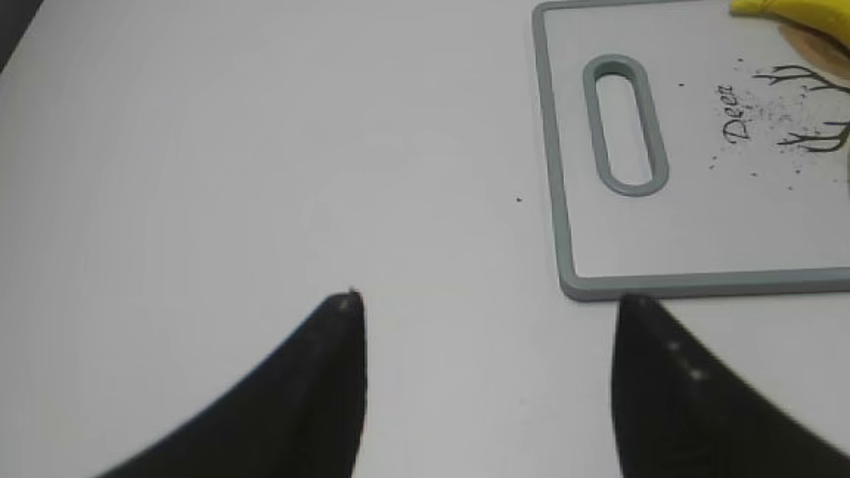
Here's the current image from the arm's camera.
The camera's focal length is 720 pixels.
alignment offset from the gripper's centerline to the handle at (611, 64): Right: 3.2 inches, then down: 1.4 inches
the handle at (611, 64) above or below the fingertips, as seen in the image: Above
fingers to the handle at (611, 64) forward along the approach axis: 14.0 inches
